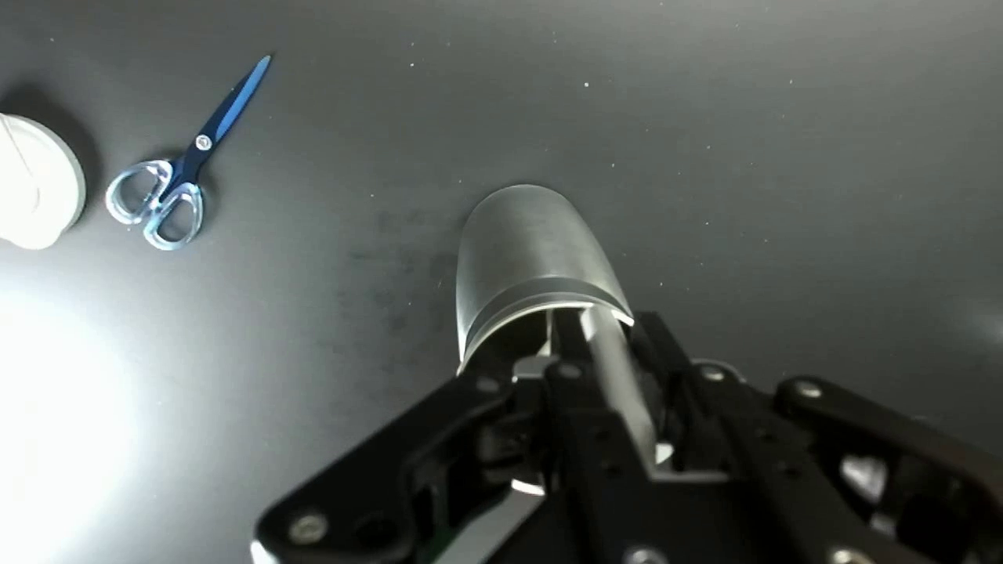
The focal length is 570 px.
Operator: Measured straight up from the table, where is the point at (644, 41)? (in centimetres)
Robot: Approx. 0.0 centimetres
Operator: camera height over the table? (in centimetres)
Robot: Approx. 42.4 centimetres
